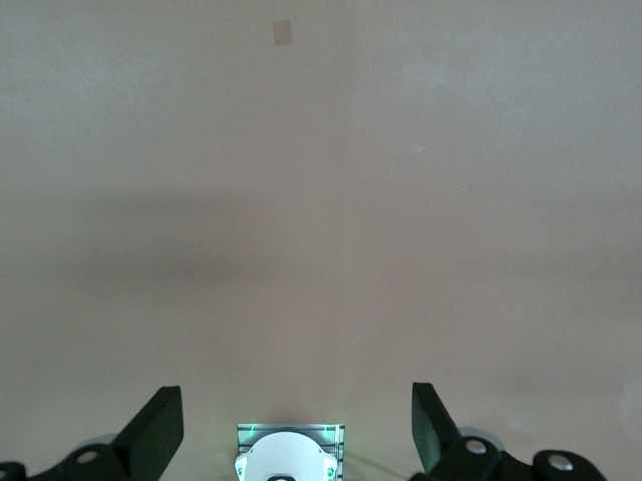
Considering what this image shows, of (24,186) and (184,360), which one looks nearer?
(24,186)

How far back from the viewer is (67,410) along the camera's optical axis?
0.683 m

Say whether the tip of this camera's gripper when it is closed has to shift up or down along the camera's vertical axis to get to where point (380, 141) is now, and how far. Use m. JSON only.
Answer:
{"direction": "up", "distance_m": 0.211}

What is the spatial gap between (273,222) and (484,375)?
453mm

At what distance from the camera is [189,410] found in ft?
2.257

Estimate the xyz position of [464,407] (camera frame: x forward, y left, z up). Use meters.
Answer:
(0.699, -0.255, -0.294)

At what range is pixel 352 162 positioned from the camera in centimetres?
56.8

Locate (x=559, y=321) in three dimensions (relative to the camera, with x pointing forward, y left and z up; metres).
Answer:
(0.652, -0.397, -0.129)

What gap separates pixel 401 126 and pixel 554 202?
0.266 m

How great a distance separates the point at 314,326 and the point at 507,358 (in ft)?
1.115

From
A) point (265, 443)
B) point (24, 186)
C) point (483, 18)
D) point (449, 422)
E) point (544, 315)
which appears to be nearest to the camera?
point (449, 422)

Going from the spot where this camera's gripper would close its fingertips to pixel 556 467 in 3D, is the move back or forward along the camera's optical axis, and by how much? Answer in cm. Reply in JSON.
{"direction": "back", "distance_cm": 7.1}

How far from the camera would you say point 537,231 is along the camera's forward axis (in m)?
0.604

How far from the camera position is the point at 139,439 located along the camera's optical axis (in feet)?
0.380

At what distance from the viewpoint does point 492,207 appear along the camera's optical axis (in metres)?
0.592

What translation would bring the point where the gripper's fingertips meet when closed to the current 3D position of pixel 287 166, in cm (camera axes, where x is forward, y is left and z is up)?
(40.3, 4.3, 17.6)

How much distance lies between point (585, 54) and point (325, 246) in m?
0.451

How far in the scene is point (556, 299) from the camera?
2.097 ft

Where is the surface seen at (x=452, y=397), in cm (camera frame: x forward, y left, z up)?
(69.2, -23.0, -27.3)

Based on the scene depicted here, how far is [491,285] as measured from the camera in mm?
629

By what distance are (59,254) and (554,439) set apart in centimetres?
92.2

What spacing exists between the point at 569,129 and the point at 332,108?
34.6 cm

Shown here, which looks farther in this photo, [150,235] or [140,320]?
[140,320]

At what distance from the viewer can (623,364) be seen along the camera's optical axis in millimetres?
679

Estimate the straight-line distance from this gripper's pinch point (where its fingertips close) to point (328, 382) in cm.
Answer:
54.4

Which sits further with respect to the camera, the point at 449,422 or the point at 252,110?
the point at 252,110

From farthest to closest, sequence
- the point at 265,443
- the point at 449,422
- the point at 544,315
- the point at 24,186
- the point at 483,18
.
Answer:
the point at 265,443 > the point at 544,315 > the point at 24,186 > the point at 483,18 > the point at 449,422
